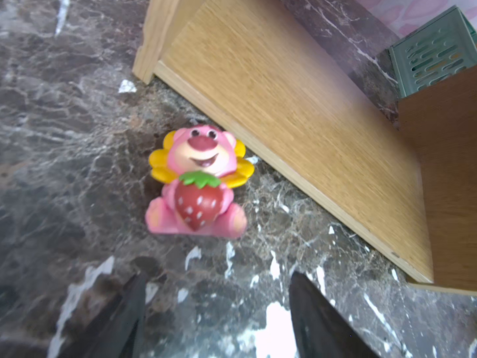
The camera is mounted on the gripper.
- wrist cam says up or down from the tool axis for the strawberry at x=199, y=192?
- Move up in the image.
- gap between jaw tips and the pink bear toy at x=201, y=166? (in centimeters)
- roughly 5.0 cm
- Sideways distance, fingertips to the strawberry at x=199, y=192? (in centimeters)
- Should be 0.9 cm to the left.
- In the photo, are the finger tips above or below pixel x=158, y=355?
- In the photo, the finger tips are above pixel x=158, y=355.
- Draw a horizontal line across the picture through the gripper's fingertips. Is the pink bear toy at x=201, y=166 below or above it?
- In the picture, the pink bear toy at x=201, y=166 is above the gripper's fingertips.
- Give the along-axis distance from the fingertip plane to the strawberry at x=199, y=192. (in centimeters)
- Roughly 1.9 cm.
